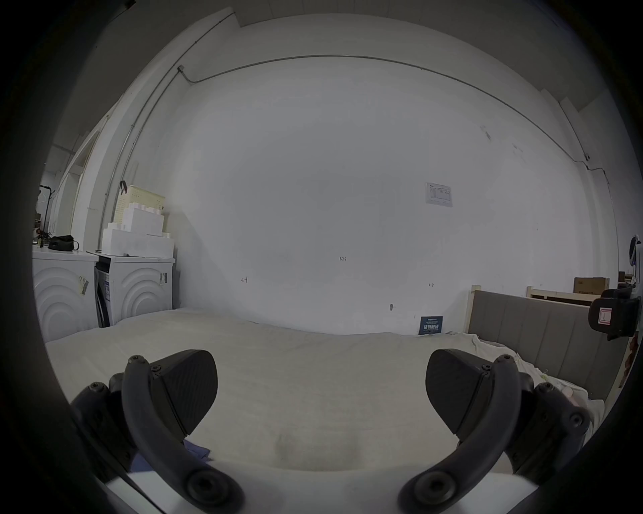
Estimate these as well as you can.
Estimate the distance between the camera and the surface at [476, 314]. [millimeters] approximately 928 mm
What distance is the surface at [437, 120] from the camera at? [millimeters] approximately 1144 mm
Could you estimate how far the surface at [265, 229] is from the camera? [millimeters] approximately 1222 mm
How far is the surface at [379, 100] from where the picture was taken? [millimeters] approximately 1196 mm
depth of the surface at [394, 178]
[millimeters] approximately 1167 mm
